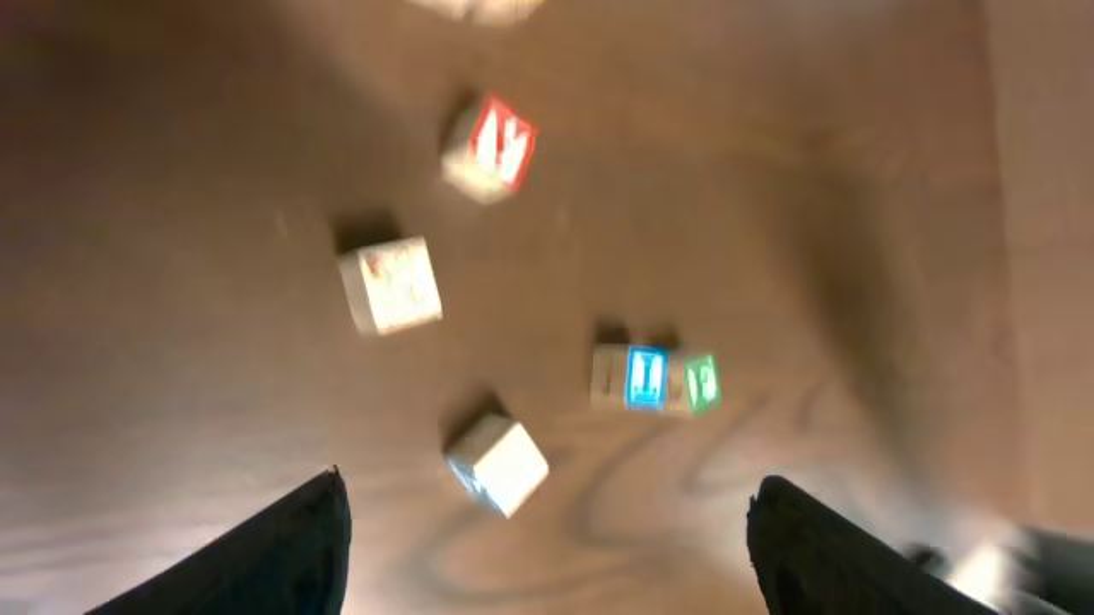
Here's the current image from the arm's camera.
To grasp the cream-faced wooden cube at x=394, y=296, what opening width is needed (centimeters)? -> ~3.8 centimeters
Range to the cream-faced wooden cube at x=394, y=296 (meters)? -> ~0.224 meters
